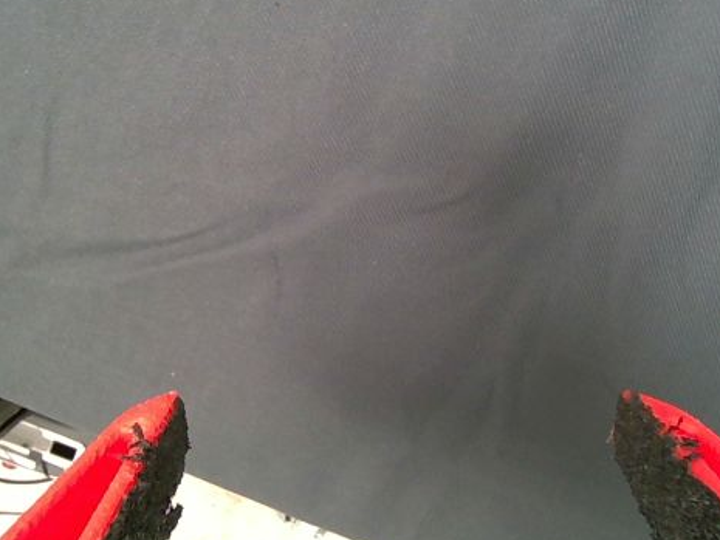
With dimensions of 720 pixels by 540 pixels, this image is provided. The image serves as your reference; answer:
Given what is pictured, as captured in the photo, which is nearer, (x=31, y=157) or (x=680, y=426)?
(x=680, y=426)

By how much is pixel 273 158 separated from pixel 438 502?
0.436 ft

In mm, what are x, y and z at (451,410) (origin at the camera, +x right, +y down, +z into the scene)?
(30, 47, 198)

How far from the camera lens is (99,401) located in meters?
0.202

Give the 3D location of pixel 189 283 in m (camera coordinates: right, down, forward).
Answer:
(-0.053, 0.004, 0.185)

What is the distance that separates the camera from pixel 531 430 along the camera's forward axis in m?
0.199

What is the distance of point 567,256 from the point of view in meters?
0.176

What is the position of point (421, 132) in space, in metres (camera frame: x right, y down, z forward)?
(0.017, -0.038, 0.165)

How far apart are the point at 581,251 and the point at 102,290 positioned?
0.147 metres

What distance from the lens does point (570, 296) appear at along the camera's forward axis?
0.181 m

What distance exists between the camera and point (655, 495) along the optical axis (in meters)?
0.086

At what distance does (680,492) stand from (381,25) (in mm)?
126

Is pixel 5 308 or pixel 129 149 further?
pixel 5 308

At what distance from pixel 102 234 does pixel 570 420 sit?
160mm

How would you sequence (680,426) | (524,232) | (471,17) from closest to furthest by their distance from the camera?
1. (680,426)
2. (471,17)
3. (524,232)

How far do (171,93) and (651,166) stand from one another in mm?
134

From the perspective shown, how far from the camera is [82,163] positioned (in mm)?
171

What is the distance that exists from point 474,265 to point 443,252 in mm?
10

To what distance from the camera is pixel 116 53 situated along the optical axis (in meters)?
0.160

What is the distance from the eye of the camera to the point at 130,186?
174 mm

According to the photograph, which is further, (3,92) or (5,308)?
(5,308)

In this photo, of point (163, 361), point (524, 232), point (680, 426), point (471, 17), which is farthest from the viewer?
point (163, 361)

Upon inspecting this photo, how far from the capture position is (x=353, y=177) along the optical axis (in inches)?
6.71
